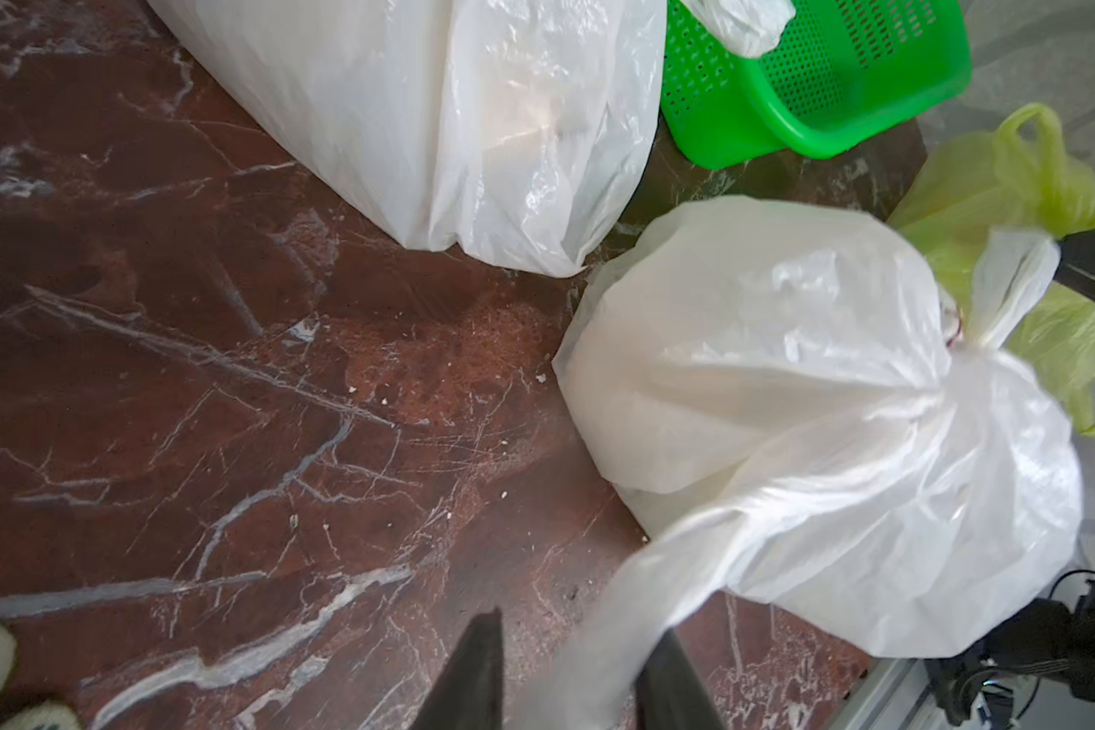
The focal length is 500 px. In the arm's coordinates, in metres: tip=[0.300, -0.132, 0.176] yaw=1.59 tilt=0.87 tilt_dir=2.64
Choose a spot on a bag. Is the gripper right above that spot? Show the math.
Bag: pixel (443, 54)
Where the gripper would land: (570, 637)
Gap right in the image ~ -0.016 m
Gap up in the image ~ 0.179 m
Image right, in the arm's axes = (cos(yaw), sin(yaw)) = (cos(1.59), sin(1.59)) = (-0.019, 1.000)
Image up, in the arm's axes = (-sin(yaw), cos(yaw)) = (-1.000, -0.019)
Move = gap right * image right + gap up * image up = -0.016 * (-0.019, 1.000) + 0.179 * (-1.000, -0.019) = (-0.179, -0.019) m
Target = tip + move = (0.300, -0.132) + (-0.179, -0.019) = (0.121, -0.151) m
Distance to move = sqrt((-0.179)**2 + (-0.019)**2) = 0.180 m
Lined up (within 0.02 m)? 0.180 >= 0.02, so no
